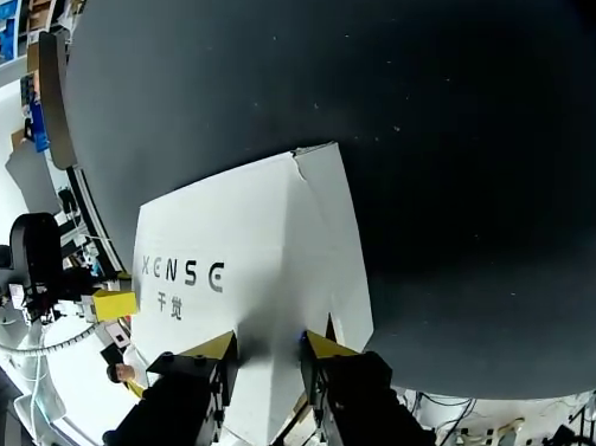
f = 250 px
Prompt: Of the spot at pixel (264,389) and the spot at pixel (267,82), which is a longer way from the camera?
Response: the spot at pixel (267,82)

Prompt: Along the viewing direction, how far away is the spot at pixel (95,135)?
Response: approx. 34.8cm

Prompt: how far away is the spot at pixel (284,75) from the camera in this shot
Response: approx. 13.1cm

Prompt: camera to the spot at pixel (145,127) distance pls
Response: approx. 23.3cm

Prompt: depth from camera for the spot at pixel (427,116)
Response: approx. 10.2cm

